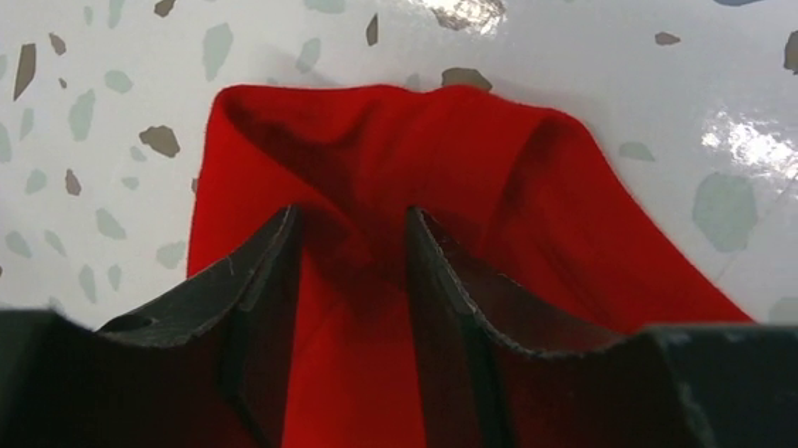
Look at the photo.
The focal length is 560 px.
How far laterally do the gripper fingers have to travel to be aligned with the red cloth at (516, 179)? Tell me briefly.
Should be 0.042 m right.

